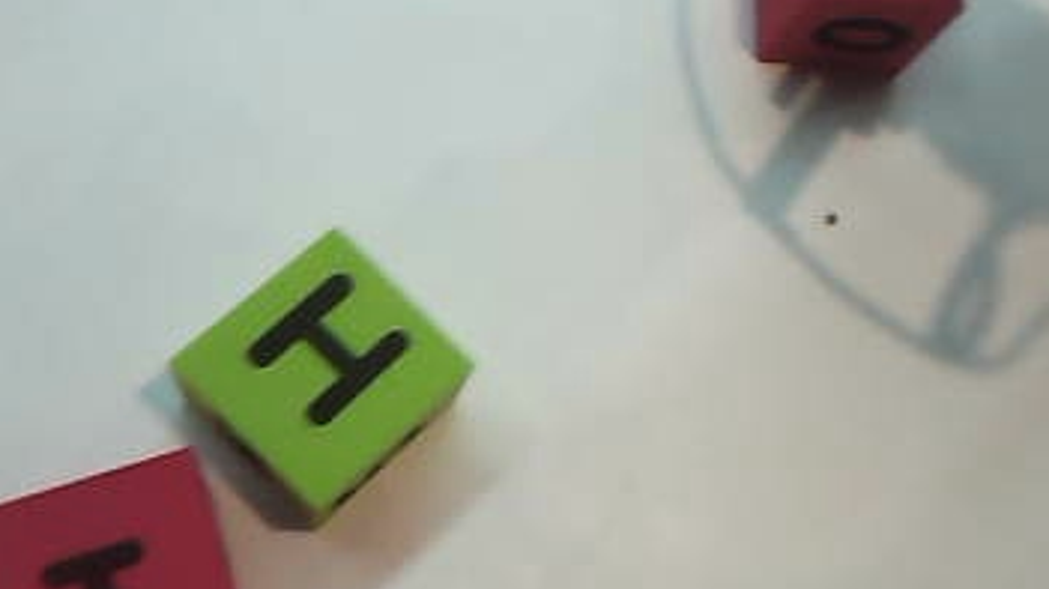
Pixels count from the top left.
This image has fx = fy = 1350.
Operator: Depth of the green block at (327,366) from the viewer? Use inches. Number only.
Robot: 13.1
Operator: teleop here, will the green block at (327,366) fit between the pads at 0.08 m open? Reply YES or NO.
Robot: YES
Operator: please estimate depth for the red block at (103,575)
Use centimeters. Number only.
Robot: 30.6
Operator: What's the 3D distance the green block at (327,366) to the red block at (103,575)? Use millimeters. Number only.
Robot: 67
